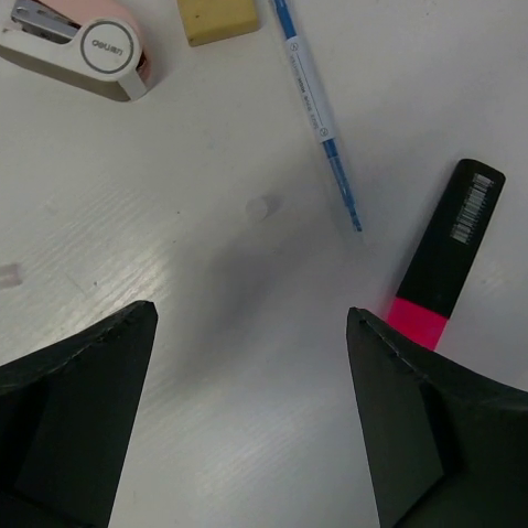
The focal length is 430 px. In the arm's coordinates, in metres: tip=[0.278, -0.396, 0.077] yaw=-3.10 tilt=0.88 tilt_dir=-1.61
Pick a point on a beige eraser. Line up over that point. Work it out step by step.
Beige eraser: at (211, 20)
Where the gripper would land: (243, 301)
Error right in the picture ≈ -0.015 m
Error up in the picture ≈ 0.124 m
Picture right, in the arm's axes = (cos(yaw), sin(yaw)) = (cos(-3.10), sin(-3.10)) = (-0.999, -0.042)
Picture up, in the arm's axes = (-sin(yaw), cos(yaw)) = (0.042, -0.999)
Move = error right * picture right + error up * picture up = -0.015 * (-0.999, -0.042) + 0.124 * (0.042, -0.999) = (0.020, -0.123) m
New position = tip + move = (0.278, -0.396) + (0.020, -0.123) = (0.298, -0.519) m
Distance to move = sqrt(0.020^2 + (-0.123)^2) = 0.125 m
Lined up to begin with (within 0.02 m)? 0.125 >= 0.02, so no
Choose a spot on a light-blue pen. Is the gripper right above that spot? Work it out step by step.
Light-blue pen: at (301, 62)
Where the gripper would land: (243, 301)
Error right in the picture ≈ 0.027 m
Error up in the picture ≈ 0.110 m
Picture right, in the arm's axes = (cos(yaw), sin(yaw)) = (cos(-3.10), sin(-3.10)) = (-0.999, -0.042)
Picture up, in the arm's axes = (-sin(yaw), cos(yaw)) = (0.042, -0.999)
Move = error right * picture right + error up * picture up = 0.027 * (-0.999, -0.042) + 0.110 * (0.042, -0.999) = (-0.022, -0.111) m
New position = tip + move = (0.278, -0.396) + (-0.022, -0.111) = (0.256, -0.507) m
Distance to move = sqrt((-0.022)^2 + (-0.111)^2) = 0.113 m
Lined up (within 0.02 m)? 0.113 >= 0.02, so no
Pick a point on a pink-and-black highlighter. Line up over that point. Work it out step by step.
Pink-and-black highlighter: at (438, 271)
Where the gripper would land: (243, 301)
Error right in the picture ≈ 0.089 m
Error up in the picture ≈ 0.014 m
Picture right, in the arm's axes = (cos(yaw), sin(yaw)) = (cos(-3.10), sin(-3.10)) = (-0.999, -0.042)
Picture up, in the arm's axes = (-sin(yaw), cos(yaw)) = (0.042, -0.999)
Move = error right * picture right + error up * picture up = 0.089 * (-0.999, -0.042) + 0.014 * (0.042, -0.999) = (-0.088, -0.018) m
New position = tip + move = (0.278, -0.396) + (-0.088, -0.018) = (0.190, -0.414) m
Distance to move = sqrt((-0.088)^2 + (-0.018)^2) = 0.090 m
Lined up to begin with (within 0.02 m)? 0.090 >= 0.02, so no
